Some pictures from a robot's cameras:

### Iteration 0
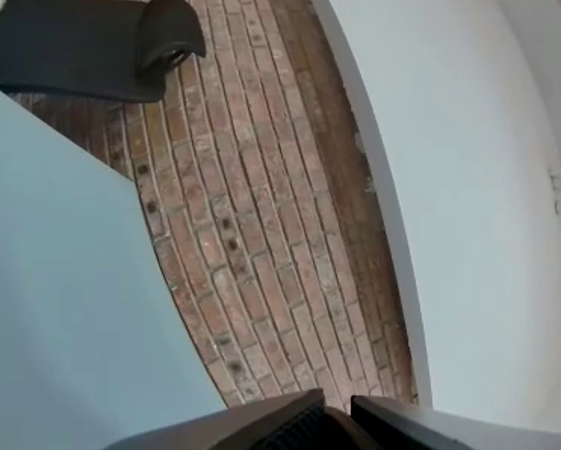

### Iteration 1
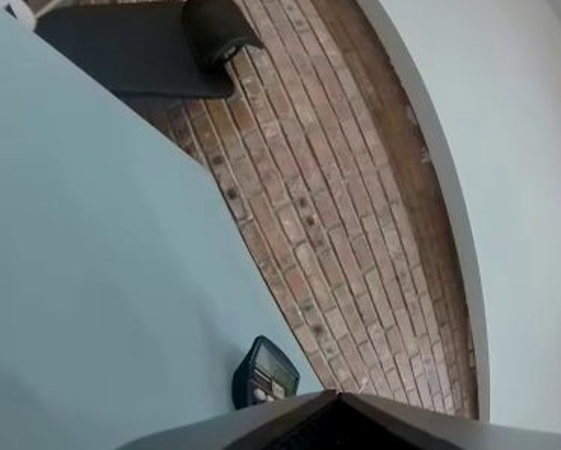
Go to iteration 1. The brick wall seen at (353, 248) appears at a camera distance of 28 in.
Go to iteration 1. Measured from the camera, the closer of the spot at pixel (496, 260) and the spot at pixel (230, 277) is the spot at pixel (230, 277).
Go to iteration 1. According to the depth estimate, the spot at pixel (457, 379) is 27 in from the camera.
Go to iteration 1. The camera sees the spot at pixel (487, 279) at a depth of 22 in.
